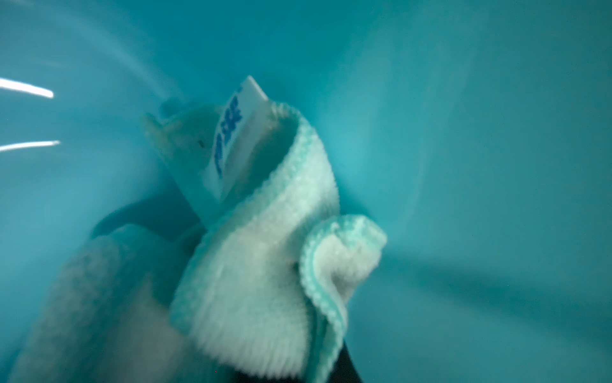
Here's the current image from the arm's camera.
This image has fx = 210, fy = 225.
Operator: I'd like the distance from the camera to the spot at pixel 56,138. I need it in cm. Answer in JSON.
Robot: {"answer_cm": 8}
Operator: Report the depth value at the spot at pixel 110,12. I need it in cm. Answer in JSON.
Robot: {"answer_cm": 7}
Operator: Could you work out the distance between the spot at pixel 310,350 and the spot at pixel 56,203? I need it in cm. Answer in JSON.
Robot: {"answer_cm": 11}
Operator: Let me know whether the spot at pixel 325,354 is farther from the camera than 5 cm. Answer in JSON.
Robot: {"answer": true}
